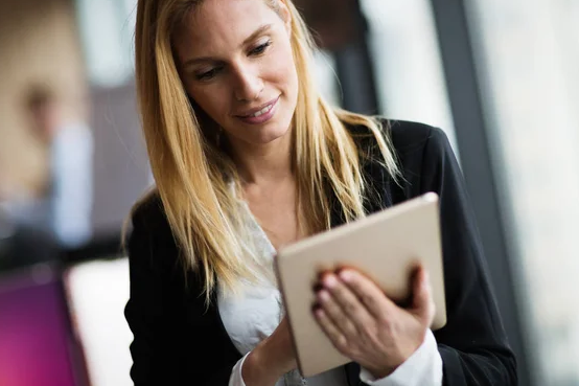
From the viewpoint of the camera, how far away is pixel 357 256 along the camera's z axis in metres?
0.97

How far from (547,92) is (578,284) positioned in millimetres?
545

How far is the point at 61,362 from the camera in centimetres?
222

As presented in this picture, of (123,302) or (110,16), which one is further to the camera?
(110,16)

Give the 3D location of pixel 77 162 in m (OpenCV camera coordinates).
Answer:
(-1.50, -0.21, 5.70)

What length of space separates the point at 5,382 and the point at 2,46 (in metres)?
4.74

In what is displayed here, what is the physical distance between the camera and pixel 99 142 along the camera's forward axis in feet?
19.4

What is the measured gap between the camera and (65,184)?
5.58m

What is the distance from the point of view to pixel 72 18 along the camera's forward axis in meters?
6.44

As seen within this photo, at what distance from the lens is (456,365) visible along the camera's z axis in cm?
112

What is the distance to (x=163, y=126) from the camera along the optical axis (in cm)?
134

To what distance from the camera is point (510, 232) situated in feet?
7.79

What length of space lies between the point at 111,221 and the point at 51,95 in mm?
1227

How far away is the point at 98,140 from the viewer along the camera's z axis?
592cm

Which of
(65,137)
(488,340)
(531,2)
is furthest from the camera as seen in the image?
(65,137)

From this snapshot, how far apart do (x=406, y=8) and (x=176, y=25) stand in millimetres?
1444

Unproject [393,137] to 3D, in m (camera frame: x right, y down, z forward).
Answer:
(0.17, -0.09, 1.31)

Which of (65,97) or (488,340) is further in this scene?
(65,97)

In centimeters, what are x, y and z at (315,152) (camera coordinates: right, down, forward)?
(4, -7, 132)

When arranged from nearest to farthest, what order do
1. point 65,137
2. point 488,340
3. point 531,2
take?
point 488,340, point 531,2, point 65,137

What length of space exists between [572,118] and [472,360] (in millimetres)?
1236

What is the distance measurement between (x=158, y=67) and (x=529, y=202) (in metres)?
1.41

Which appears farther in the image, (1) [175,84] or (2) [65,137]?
(2) [65,137]
